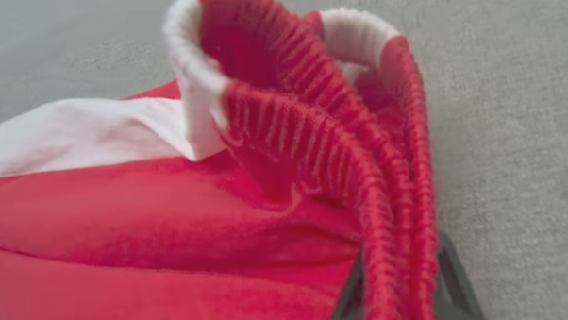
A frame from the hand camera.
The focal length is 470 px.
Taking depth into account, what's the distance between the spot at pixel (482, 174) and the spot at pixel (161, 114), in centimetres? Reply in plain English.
The distance of the spot at pixel (482, 174) from the spot at pixel (161, 114) is about 9.8 centimetres.
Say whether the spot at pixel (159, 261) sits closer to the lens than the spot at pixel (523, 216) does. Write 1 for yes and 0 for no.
0
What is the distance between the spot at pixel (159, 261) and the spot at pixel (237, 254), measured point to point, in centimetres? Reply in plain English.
The direct distance between the spot at pixel (159, 261) and the spot at pixel (237, 254) works out to 2.2 centimetres.
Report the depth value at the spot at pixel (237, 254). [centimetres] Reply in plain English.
Relative to the camera, the spot at pixel (237, 254) sits at a depth of 11.8 centimetres.
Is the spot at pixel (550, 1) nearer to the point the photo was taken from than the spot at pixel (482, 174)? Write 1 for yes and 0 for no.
0
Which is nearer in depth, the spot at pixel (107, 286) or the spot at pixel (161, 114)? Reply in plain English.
For the spot at pixel (107, 286) versus the spot at pixel (161, 114), closer to the camera is the spot at pixel (107, 286).
